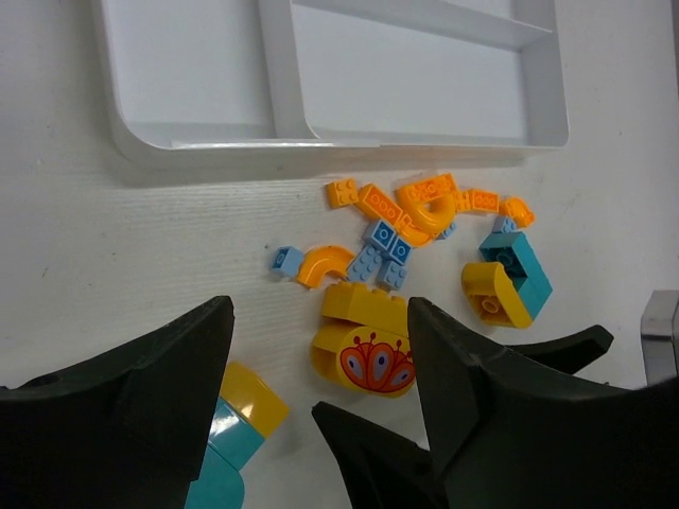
From this vantage point, how far off is the teal-and-yellow brick at (234, 425)? Give it in cm.
Answer: I'd say 20.3 cm.
depth from camera for the surface at (158, 121)
Give it in cm.
Answer: I'd say 21.5 cm.
Is the camera closer to the surface at (323, 208) than to the surface at (3, 315)? True or false?
Answer: False.
